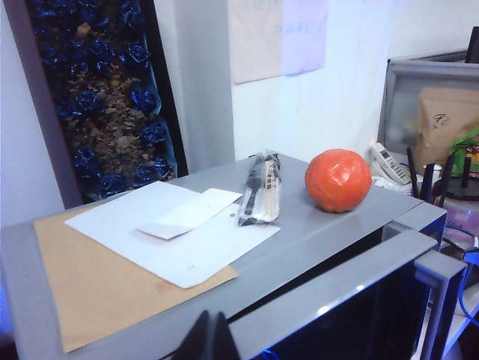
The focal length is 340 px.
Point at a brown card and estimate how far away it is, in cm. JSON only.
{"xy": [103, 292], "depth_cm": 28.9}
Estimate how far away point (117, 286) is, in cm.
29.6
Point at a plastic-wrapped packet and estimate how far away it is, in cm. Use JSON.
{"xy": [260, 206], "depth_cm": 41.2}
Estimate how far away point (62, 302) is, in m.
0.28
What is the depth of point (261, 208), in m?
0.41
